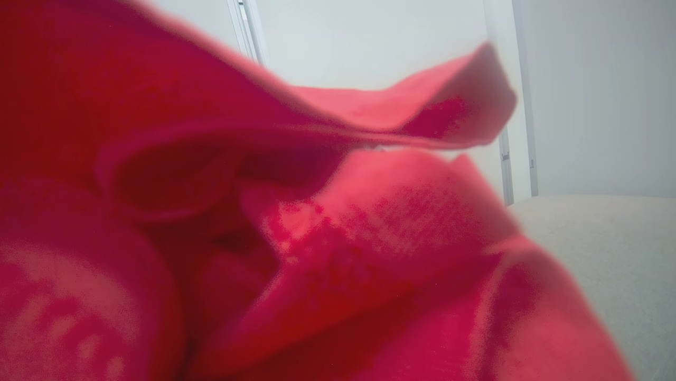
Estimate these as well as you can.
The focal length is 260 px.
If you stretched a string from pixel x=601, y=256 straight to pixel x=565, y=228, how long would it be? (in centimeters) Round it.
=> The estimated distance from pixel x=565, y=228 to pixel x=601, y=256 is 9 centimetres.
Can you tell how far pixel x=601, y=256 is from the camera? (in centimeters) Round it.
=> Pixel x=601, y=256 sits 36 centimetres from the camera.
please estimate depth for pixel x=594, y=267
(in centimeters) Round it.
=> Pixel x=594, y=267 appears at a camera distance of 34 centimetres.
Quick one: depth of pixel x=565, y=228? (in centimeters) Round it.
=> The distance from the camera to pixel x=565, y=228 is 44 centimetres.
